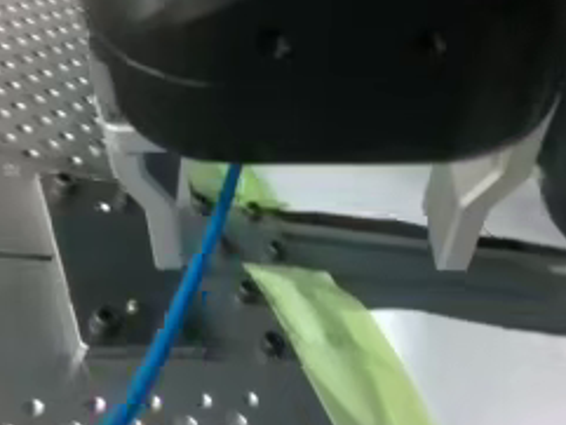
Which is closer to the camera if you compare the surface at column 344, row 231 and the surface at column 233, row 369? the surface at column 233, row 369
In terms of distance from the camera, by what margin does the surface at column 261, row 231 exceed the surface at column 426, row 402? 5 centimeters
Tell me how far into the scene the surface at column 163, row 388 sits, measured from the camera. 25 centimeters
